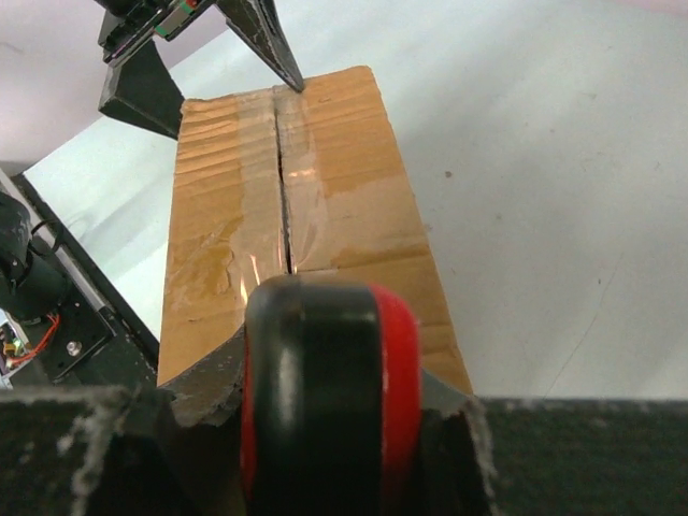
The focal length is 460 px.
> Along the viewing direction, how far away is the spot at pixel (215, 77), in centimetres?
Its depth is about 67.6 centimetres.
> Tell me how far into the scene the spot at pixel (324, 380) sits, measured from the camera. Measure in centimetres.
Close to 6.0 centimetres.
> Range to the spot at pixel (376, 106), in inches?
The spot at pixel (376, 106) sits about 11.1 inches away.
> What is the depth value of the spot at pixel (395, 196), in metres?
Maybe 0.236 metres.
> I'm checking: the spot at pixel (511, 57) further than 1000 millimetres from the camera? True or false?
false
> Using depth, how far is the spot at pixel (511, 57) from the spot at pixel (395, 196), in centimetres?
roughly 47.0 centimetres
